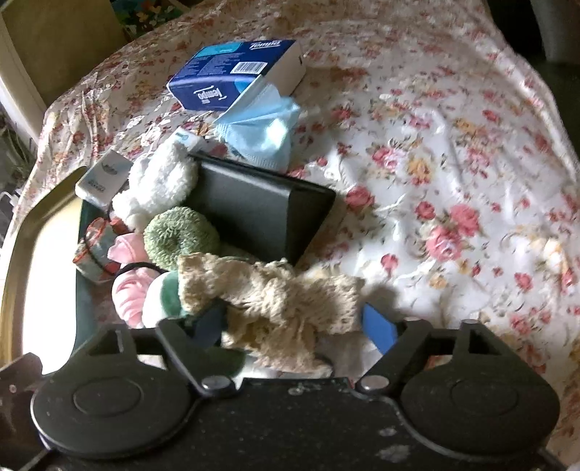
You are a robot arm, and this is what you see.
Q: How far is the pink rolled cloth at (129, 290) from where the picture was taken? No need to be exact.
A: Approximately 7 in.
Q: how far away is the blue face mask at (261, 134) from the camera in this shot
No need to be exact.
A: Looks like 9 in.
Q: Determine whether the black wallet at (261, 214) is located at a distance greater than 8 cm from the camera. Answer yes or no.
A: Yes
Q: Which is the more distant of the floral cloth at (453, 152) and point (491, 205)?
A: The floral cloth at (453, 152) is the farther one.
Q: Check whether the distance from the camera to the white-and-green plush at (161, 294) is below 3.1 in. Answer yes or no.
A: No
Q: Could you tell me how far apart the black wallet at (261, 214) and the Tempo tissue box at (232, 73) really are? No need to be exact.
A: Somewhere around 7 in.
